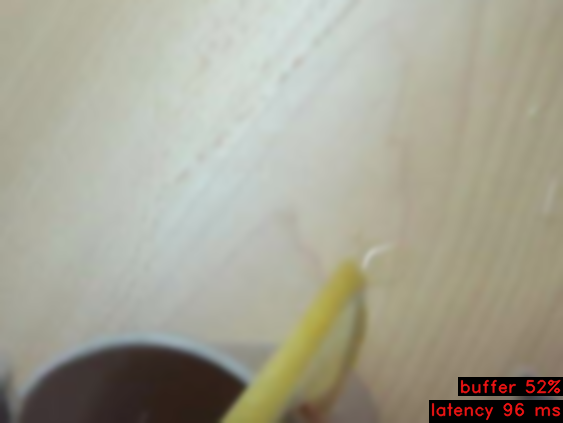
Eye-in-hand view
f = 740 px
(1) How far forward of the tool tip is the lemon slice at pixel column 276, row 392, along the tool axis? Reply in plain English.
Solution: 15 mm or so.
